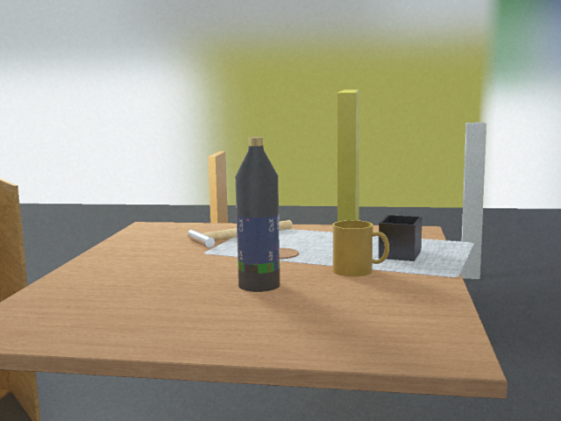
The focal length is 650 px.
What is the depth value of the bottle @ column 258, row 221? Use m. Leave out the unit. 1.31
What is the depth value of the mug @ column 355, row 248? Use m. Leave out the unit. 1.41
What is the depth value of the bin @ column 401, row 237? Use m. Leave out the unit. 1.54
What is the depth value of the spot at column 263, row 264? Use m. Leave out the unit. 1.32
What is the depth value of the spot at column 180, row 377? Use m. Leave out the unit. 1.00
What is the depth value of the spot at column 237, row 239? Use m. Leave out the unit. 1.34
